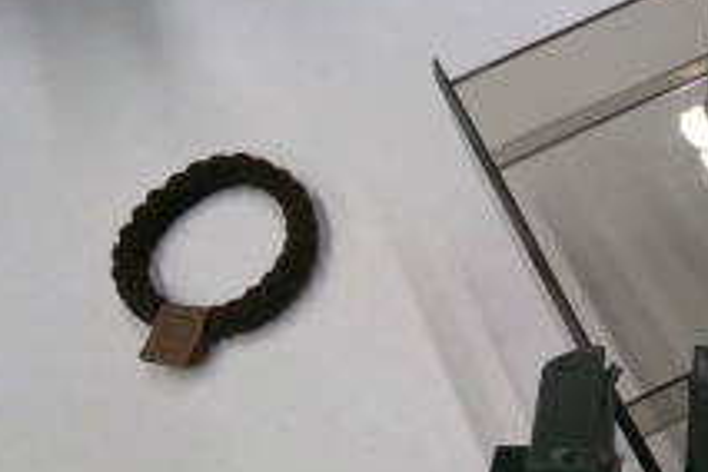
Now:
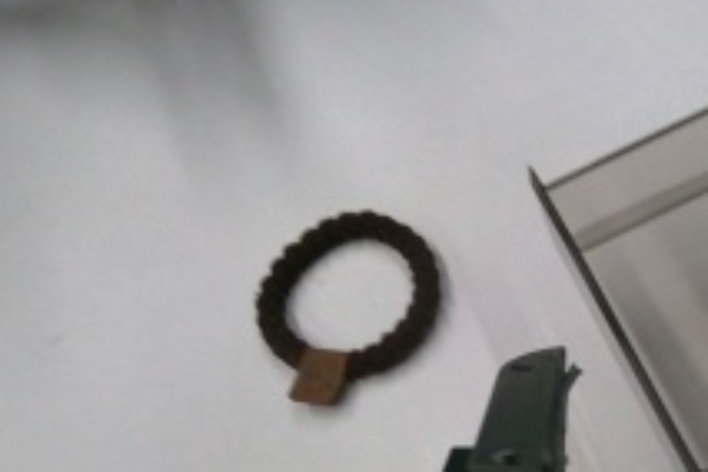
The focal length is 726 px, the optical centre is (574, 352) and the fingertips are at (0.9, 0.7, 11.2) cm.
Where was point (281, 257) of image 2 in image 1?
[143, 203]
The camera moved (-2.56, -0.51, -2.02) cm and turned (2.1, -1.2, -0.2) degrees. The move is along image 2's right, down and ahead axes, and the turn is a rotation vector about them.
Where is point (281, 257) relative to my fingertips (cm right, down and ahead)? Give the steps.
In image 1: (143, 203)
Lens distortion: small
With the camera's turn undone = (143, 203) rotated by (-2.1, 1.2, 0.2) degrees = (167, 231)
Disparity in x = 167 − 281 = -114 px
Pixels from centre = 167 − 574 = -407 px
Depth = (focal length × move right − pixels from centre × move ahead) / disparity = (726 × (-2.56) − (-407) × (-2.02)) / (-114) = (-1858.56 − 822.14) / (-114) = -2680.7 / (-114) = 23.5 cm
Right of the camera = (x − centre x) × depth / focal length = (281 − 574) × 23.5 / 726 = -9.5 cm
Down from the camera = (y − centre y) × depth / focal length = (257 − 352) × 23.5 / 726 = -3.1 cm
From the fingertips = (right, down, depth) − fingertips = (-9.5, -3.1, 23.5) − (0.9, 0.7, 11.2) = (-10.4, -3.8, 12.3) cm
Between the fingers? no
